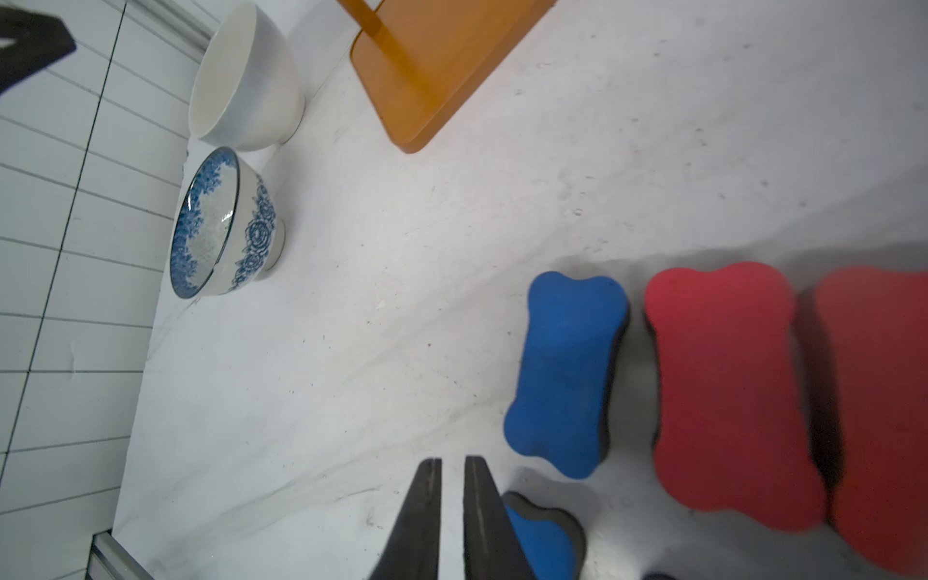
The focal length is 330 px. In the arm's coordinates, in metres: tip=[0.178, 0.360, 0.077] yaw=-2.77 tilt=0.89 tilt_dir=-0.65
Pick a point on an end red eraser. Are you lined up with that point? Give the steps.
End red eraser: pixel (732, 460)
Spot straight below the gripper: (514, 451)
Gap right in the picture ≈ 0.071 m
Gap up in the picture ≈ 0.005 m (as if seen from straight overhead; perspective puts the point's pixel below the landing spot)
Picture right, in the arm's axes = (cos(yaw), sin(yaw)) = (cos(-2.77), sin(-2.77)) = (-0.932, -0.363)
Picture up, in the arm's axes = (-sin(yaw), cos(yaw)) = (0.363, -0.932)
Move = gap right × picture right + gap up × picture up = 0.071 × (-0.932, -0.363) + 0.005 × (0.363, -0.932) = (-0.064, -0.030) m
New position = tip + move = (0.178, 0.360) + (-0.064, -0.030) = (0.114, 0.330) m
Length of the move = √((-0.064)² + (-0.030)²) = 0.071 m
Lined up (within 0.02 m)? 0.071 ≥ 0.02, so no
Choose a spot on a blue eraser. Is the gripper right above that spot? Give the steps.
Blue eraser: pixel (556, 426)
Spot straight below the gripper: (514, 451)
Gap right in the picture ≈ 0.018 m
Gap up in the picture ≈ 0.010 m
Picture right, in the arm's axes = (cos(yaw), sin(yaw)) = (cos(-2.77), sin(-2.77)) = (-0.932, -0.363)
Picture up, in the arm's axes = (-sin(yaw), cos(yaw)) = (0.363, -0.932)
Move = gap right × picture right + gap up × picture up = 0.018 × (-0.932, -0.363) + 0.010 × (0.363, -0.932) = (-0.013, -0.016) m
New position = tip + move = (0.178, 0.360) + (-0.013, -0.016) = (0.165, 0.344) m
Length of the move = √((-0.013)² + (-0.016)²) = 0.021 m
Lined up (within 0.02 m)? 0.021 ≥ 0.02, so no
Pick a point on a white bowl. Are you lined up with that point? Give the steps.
White bowl: pixel (246, 101)
Spot straight below the gripper: (514, 451)
Gap right in the picture ≈ -0.203 m
Gap up in the picture ≈ 0.229 m
Picture right, in the arm's axes = (cos(yaw), sin(yaw)) = (cos(-2.77), sin(-2.77)) = (-0.932, -0.363)
Picture up, in the arm's axes = (-sin(yaw), cos(yaw)) = (0.363, -0.932)
Move = gap right × picture right + gap up × picture up = -0.203 × (-0.932, -0.363) + 0.229 × (0.363, -0.932) = (0.272, -0.140) m
New position = tip + move = (0.178, 0.360) + (0.272, -0.140) = (0.450, 0.220) m
Length of the move = √(0.272² + (-0.140)²) = 0.306 m
Lined up (within 0.02 m)? 0.306 ≥ 0.02, so no
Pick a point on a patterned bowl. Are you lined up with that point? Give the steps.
Patterned bowl: pixel (227, 244)
Spot straight below the gripper: (514, 451)
Gap right in the picture ≈ -0.197 m
Gap up in the picture ≈ 0.113 m
Picture right, in the arm's axes = (cos(yaw), sin(yaw)) = (cos(-2.77), sin(-2.77)) = (-0.932, -0.363)
Picture up, in the arm's axes = (-sin(yaw), cos(yaw)) = (0.363, -0.932)
Move = gap right × picture right + gap up × picture up = -0.197 × (-0.932, -0.363) + 0.113 × (0.363, -0.932) = (0.225, -0.034) m
New position = tip + move = (0.178, 0.360) + (0.225, -0.034) = (0.403, 0.326) m
Length of the move = √(0.225² + (-0.034)²) = 0.228 m
Lined up (within 0.02 m)? 0.228 ≥ 0.02, so no
